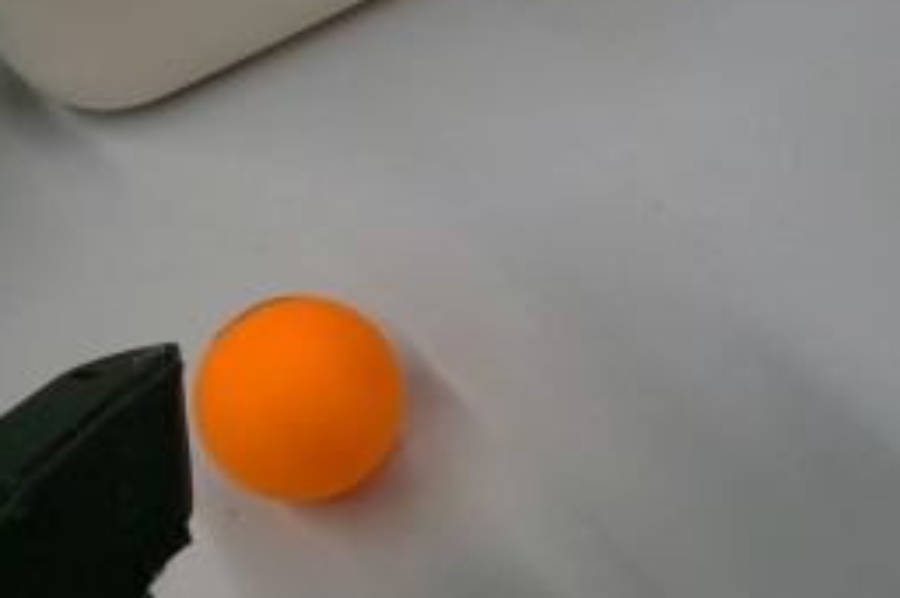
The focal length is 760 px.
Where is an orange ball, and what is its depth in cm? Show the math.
Pixel: (299, 386)
Endpoints: (299, 299), (299, 498)
Apparent span = 498 − 299 = 199 px
Physical span ≈ 3.7 cm
Depth = focal length × physical span / apparent span = 760 × 3.7 / 199 = 14.1 cm
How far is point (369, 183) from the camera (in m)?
0.213
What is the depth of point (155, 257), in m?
0.204
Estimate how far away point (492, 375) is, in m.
0.173
